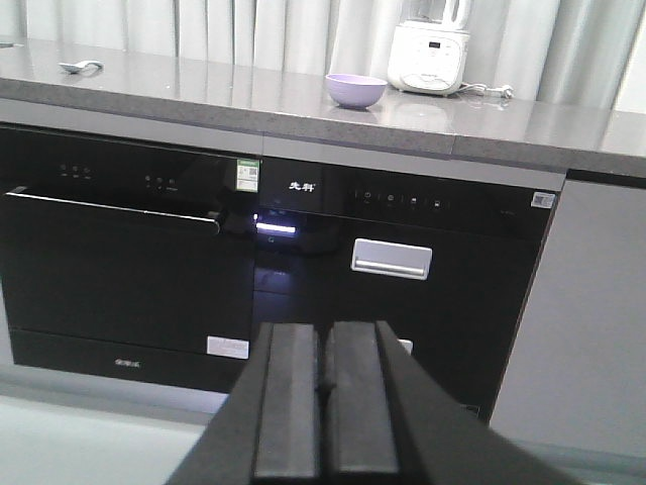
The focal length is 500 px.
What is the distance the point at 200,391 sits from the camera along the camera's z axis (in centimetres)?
124.8

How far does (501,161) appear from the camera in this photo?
3.150 feet

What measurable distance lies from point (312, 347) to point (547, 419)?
1.28 metres

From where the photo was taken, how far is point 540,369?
3.708 ft

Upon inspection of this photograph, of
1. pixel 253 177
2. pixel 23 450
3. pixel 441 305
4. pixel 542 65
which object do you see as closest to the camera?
pixel 253 177

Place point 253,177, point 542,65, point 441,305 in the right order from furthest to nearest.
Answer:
point 542,65 > point 441,305 > point 253,177

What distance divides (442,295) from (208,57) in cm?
102.2

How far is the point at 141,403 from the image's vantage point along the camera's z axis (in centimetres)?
128.6

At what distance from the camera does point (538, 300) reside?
1.07 m

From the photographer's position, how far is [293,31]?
1511mm

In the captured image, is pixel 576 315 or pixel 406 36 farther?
pixel 406 36

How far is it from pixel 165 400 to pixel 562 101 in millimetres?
1406

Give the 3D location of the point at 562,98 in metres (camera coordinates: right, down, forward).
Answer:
(0.722, -0.383, 1.506)

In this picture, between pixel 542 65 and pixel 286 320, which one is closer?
pixel 286 320

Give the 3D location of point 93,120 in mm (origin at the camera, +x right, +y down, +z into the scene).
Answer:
(-451, -209, 996)

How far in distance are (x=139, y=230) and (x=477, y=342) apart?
0.78 meters

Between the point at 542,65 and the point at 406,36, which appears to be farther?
the point at 542,65

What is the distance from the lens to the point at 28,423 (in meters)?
1.24

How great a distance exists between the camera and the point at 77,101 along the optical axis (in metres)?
0.98

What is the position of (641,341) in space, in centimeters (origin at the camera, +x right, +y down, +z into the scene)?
(69.1, 24.8, 108.6)

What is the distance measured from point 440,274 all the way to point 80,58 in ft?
3.48

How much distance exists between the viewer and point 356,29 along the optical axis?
4.852 ft

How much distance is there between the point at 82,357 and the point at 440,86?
114.3 centimetres
